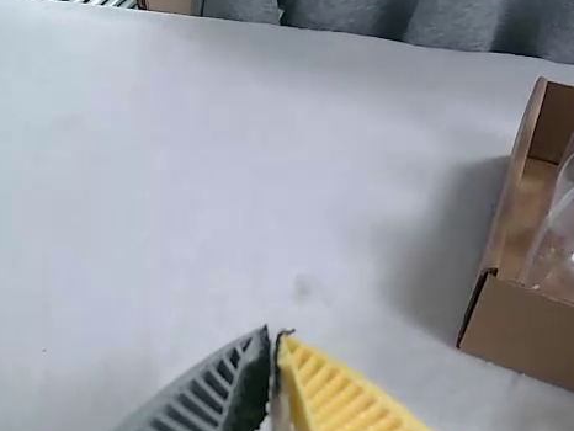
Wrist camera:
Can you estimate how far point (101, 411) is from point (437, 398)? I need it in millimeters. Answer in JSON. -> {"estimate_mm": 133}
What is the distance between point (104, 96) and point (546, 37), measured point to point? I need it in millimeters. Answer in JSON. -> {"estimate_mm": 324}
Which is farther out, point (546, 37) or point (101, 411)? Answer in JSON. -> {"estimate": "point (546, 37)"}
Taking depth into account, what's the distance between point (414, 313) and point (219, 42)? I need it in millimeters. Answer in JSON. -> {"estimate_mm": 288}
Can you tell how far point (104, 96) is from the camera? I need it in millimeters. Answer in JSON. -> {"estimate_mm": 384}
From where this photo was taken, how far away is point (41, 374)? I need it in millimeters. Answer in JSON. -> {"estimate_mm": 226}
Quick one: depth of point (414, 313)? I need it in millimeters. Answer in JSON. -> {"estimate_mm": 251}
